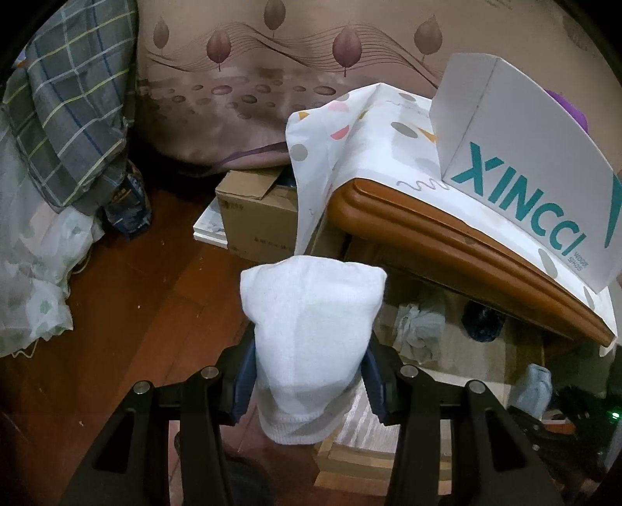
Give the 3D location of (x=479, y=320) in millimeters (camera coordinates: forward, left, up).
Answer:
(312, -275, -91)

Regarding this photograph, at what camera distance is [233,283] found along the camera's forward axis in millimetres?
631

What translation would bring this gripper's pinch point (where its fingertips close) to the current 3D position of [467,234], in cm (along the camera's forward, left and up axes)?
(0.6, -10.6, 5.5)

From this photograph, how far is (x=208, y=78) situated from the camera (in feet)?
1.307

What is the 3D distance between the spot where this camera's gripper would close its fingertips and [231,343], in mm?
480

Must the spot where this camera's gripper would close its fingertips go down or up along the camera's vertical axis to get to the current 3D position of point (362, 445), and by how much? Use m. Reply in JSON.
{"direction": "down", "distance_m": 0.193}

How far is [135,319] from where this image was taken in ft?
1.732

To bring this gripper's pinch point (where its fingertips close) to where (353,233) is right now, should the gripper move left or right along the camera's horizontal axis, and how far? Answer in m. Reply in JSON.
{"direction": "right", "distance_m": 0.029}

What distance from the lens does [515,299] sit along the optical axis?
14.5 centimetres

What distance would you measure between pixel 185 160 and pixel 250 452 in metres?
0.794

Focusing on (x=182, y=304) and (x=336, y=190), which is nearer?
(x=336, y=190)

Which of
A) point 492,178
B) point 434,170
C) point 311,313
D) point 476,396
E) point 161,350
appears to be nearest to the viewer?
point 476,396

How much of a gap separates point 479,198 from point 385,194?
0.307 feet

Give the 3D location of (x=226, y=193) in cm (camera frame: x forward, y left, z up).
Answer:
(48.6, 18.2, 15.5)

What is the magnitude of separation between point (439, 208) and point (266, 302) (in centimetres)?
12.7

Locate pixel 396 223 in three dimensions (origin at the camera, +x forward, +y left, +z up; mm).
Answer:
(146, -55, 26)

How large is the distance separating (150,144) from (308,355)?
0.866 metres

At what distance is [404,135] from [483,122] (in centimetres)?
9.6

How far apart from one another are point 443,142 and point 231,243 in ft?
1.864

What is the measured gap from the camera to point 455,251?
0.141 m

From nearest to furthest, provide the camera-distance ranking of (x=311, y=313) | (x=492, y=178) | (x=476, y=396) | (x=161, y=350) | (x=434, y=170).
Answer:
1. (x=476, y=396)
2. (x=311, y=313)
3. (x=492, y=178)
4. (x=434, y=170)
5. (x=161, y=350)

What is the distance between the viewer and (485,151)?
12.8 centimetres

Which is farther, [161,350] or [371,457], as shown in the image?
[161,350]

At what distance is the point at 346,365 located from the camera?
9.1 centimetres

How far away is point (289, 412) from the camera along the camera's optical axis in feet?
0.309

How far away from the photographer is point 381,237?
0.151 meters

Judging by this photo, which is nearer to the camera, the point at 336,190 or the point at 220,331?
the point at 336,190
